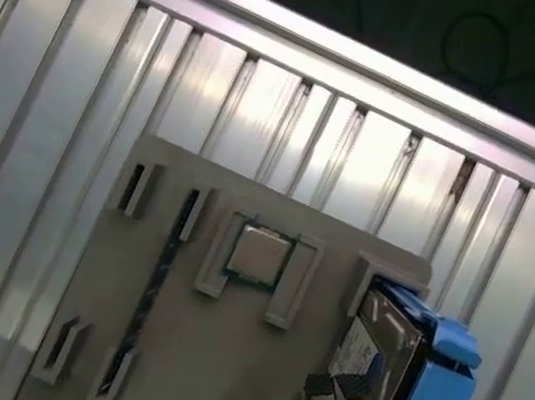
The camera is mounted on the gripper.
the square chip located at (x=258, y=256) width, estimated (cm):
3
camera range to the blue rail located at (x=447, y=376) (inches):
7
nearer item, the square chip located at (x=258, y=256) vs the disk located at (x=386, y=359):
disk
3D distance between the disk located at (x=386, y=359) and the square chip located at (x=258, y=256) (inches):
5
